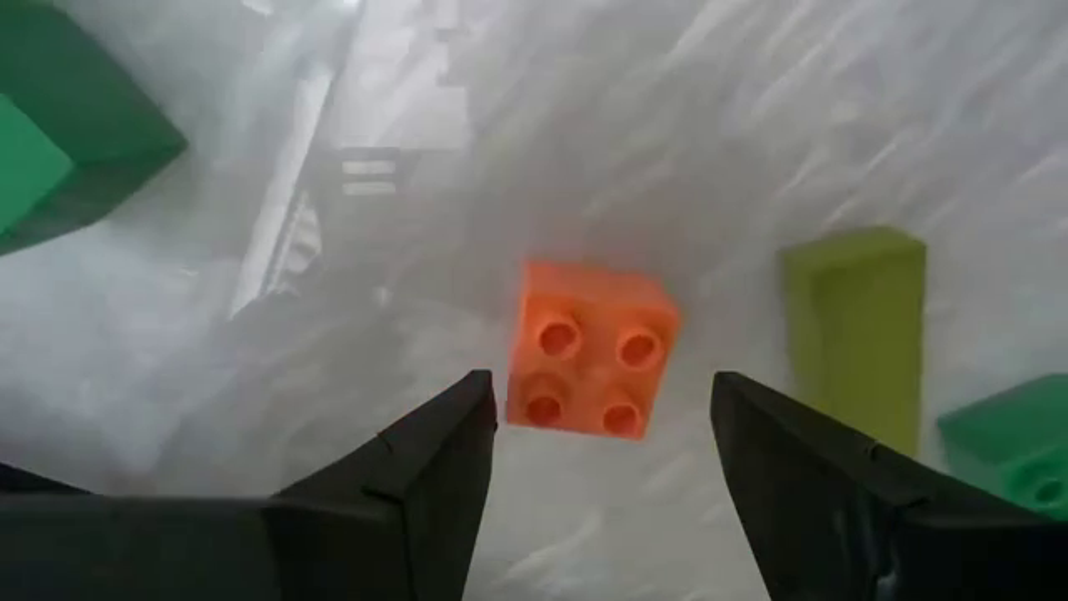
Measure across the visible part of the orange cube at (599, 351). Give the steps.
Physical size ≈ 3.0 cm
Opposite edges: (516, 339), (665, 362)
Size in the image = √((665 − 516)² + (362 − 339)²) = 151 px
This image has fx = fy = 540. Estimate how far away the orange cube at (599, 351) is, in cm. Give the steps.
Depth = focal length × physical size ÷ size in the image = 540 × 3.0 ÷ 151 = 10.7 cm
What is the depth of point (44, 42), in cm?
9.3
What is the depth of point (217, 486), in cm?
14.6
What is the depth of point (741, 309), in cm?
13.1
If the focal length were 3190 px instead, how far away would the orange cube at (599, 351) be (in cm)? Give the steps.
Depth = focal length × physical size ÷ size in the image = 3190 × 3.0 ÷ 151 = 63.4 cm
